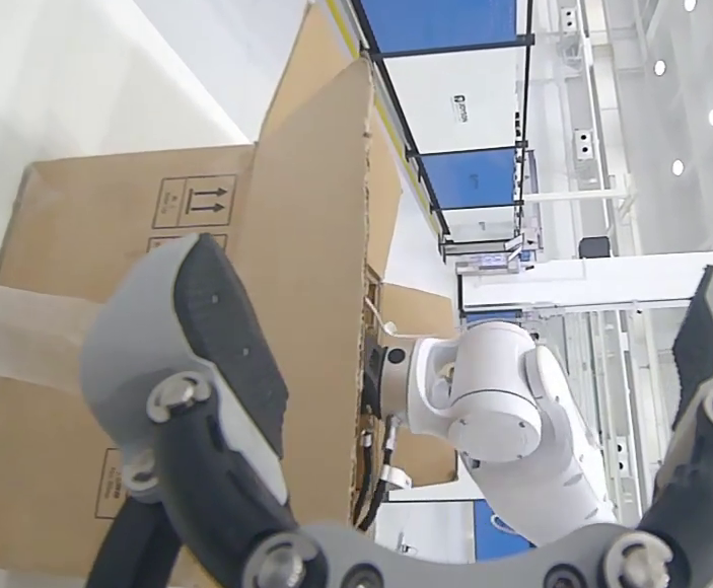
Input: nearer the camera? the point at (459, 231) or the box at (299, 253)
a) the point at (459, 231) b) the box at (299, 253)
Output: b
Input: What distance separates the point at (711, 60) from the camera?
a) 7.0 feet b) 3.2 feet c) 15.1 feet
Output: c
Input: What's the camera depth reading for the point at (617, 384)?
a) 99.3 feet b) 57.9 feet c) 33.8 feet d) 19.7 feet
Output: d
Input: Need the farther of the point at (626, 42) and the point at (483, 176) from the camera.
a) the point at (626, 42) b) the point at (483, 176)
Output: a
Input: Can you tell how far the point at (529, 286) is from the camera?
a) 18.2 feet b) 27.4 feet
Output: a
Input: How far away does the point at (467, 145) sit from the point where this was shot?
a) 12.9 feet b) 8.0 feet
Output: a
Input: How far apart, point to point, are the box at (299, 253) and the point at (467, 145)?
a) 13.3 feet b) 19.0 feet c) 9.3 feet
Output: a
Input: What distance is there between the point at (626, 42) and the point at (483, 176)?
a) 6.3 feet b) 12.5 feet c) 25.1 feet
Output: b
